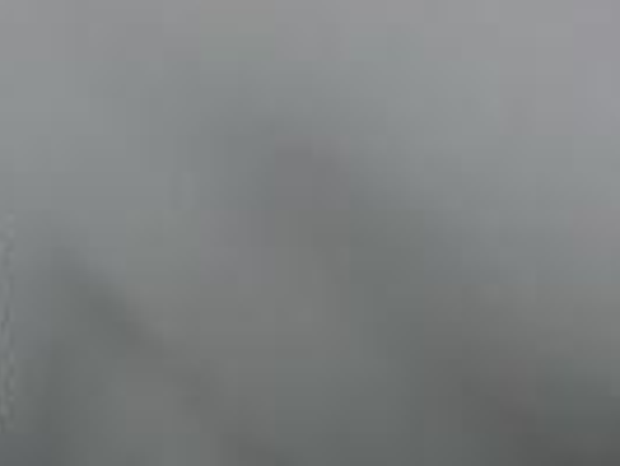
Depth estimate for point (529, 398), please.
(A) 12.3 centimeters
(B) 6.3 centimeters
(A) 12.3 centimeters
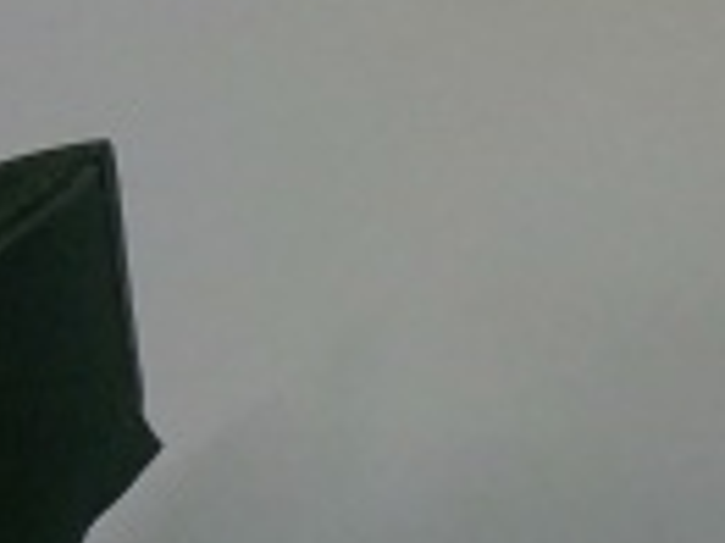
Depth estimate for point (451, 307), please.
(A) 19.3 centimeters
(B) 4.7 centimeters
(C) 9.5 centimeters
(A) 19.3 centimeters
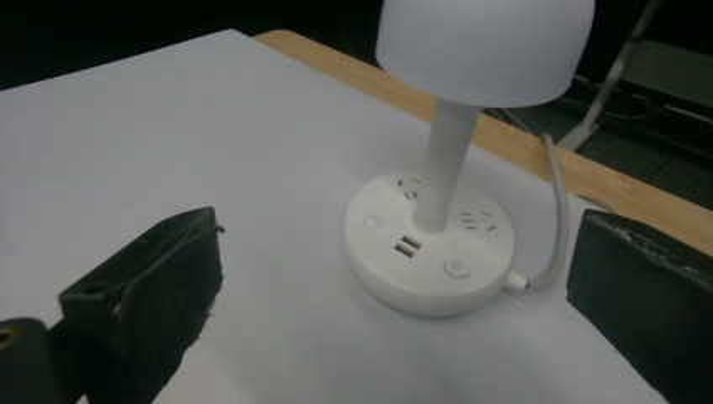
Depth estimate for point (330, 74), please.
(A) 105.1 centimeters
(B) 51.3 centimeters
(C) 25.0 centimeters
(B) 51.3 centimeters
